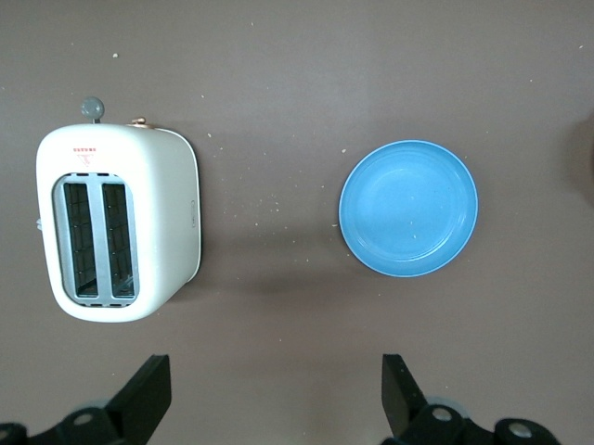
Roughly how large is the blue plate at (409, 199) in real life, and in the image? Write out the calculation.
Real size ≈ 19.8 cm
Edge pixels: (339, 208), (477, 208)
Size in the image = 477 - 339 = 138 px
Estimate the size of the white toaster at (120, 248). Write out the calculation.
Real size ≈ 21.6 cm
Edge pixels: (114, 124), (125, 321)
Size in the image = sqrt((125 - 114)^2 + (321 - 124)^2) = 197 px
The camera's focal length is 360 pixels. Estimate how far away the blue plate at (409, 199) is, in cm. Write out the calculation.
Depth = focal length * real size / size in the image = 360 * 19.8 / 138 = 51.7 cm
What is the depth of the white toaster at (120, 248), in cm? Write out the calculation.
Depth = focal length * real size / size in the image = 360 * 21.6 / 197 = 39.5 cm
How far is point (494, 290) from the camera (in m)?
0.560
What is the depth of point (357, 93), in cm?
50.7
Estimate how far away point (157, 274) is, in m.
0.400
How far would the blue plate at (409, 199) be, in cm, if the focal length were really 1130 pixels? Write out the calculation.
Depth = focal length * real size / size in the image = 1130 * 19.8 / 138 = 162.1 cm
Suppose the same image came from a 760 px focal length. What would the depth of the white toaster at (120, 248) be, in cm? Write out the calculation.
Depth = focal length * real size / size in the image = 760 * 21.6 / 197 = 83.3 cm
